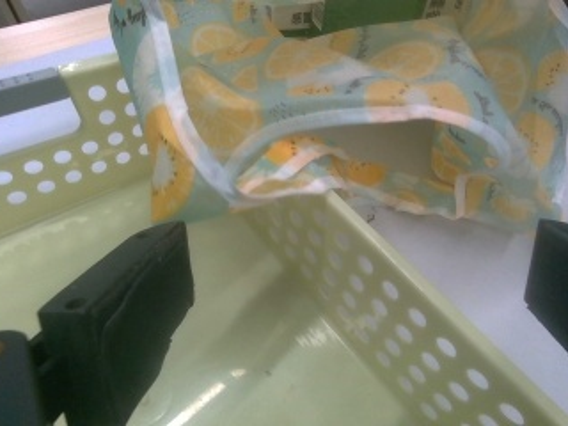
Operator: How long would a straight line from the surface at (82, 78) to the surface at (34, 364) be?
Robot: 197 millimeters
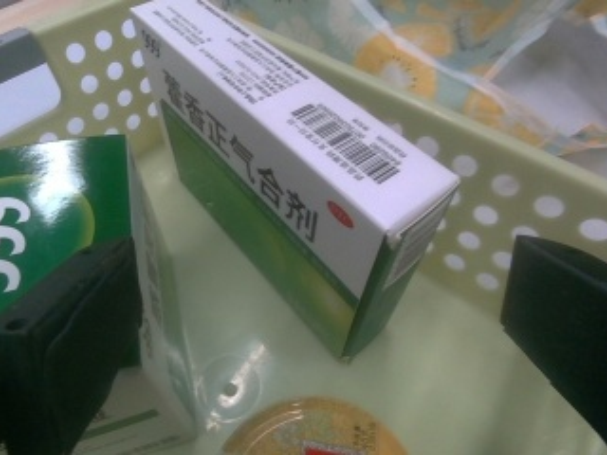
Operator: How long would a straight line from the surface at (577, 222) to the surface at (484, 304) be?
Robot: 58 millimeters
